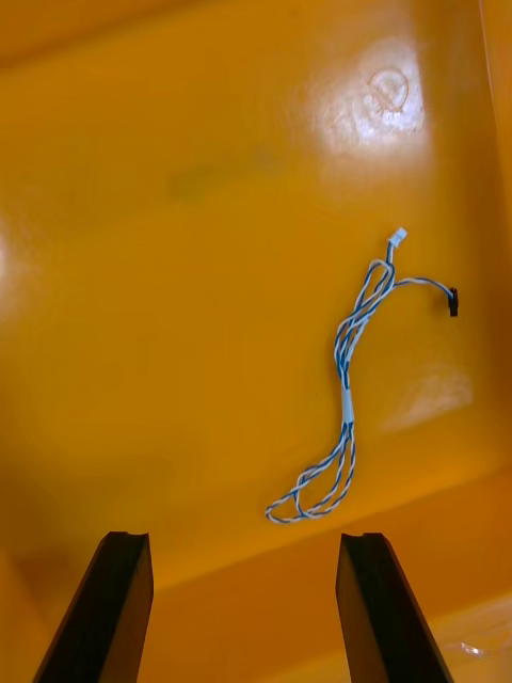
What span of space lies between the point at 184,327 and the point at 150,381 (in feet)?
0.106

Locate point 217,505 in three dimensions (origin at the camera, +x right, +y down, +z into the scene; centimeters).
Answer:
(-1.6, 9.0, 23.1)

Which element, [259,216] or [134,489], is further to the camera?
[134,489]

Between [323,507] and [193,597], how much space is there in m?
0.088

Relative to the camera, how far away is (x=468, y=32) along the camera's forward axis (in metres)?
0.182

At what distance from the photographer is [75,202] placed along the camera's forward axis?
18.2cm

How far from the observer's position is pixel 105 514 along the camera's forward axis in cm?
22.6

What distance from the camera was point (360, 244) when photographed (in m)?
0.201

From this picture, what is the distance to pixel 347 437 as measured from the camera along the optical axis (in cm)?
22.6

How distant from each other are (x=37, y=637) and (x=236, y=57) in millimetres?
310

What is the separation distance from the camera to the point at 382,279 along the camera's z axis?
0.205 metres

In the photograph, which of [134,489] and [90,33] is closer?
[90,33]

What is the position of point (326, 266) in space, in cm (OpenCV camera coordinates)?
(3.8, -3.6, 20.2)

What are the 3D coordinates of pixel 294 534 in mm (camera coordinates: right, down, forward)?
(28, 111, 241)

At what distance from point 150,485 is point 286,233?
14.7cm

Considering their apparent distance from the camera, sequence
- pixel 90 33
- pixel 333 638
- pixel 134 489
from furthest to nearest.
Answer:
pixel 134 489, pixel 333 638, pixel 90 33

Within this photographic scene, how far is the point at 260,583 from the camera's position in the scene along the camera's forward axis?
227mm

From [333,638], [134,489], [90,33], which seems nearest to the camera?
[90,33]

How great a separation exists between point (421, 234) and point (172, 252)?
0.392 feet

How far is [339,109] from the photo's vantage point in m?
0.184

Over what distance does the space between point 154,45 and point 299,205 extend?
3.47 inches

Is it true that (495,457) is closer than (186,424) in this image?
No

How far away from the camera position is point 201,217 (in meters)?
0.190
